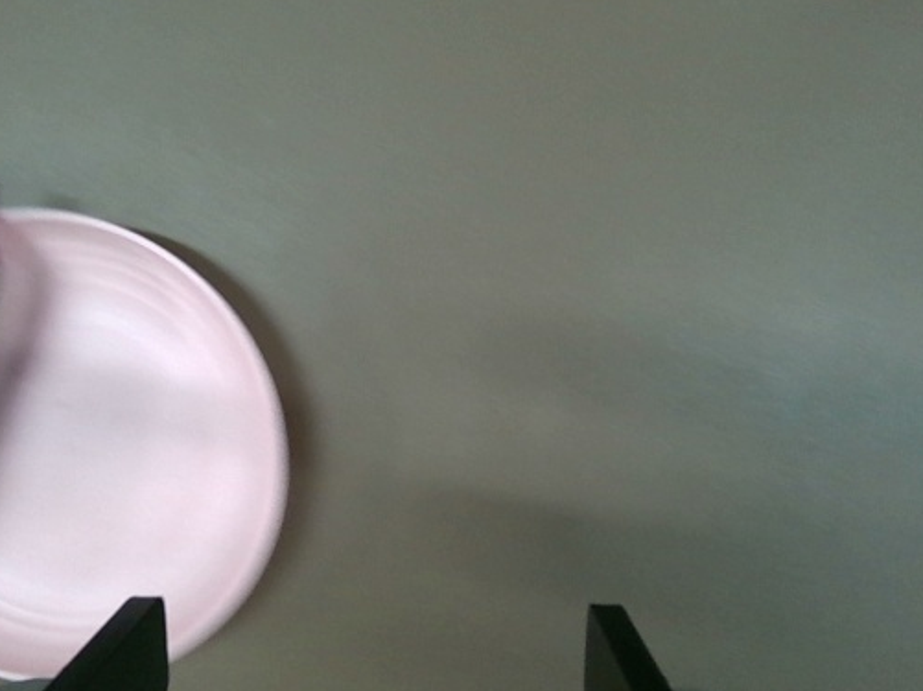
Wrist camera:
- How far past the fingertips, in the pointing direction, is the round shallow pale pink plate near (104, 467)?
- I'd say 15.0 centimeters.
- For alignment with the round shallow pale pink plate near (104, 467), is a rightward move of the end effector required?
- No.
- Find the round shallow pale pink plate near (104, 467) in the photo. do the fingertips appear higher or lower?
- The fingertips are lower in the photo.
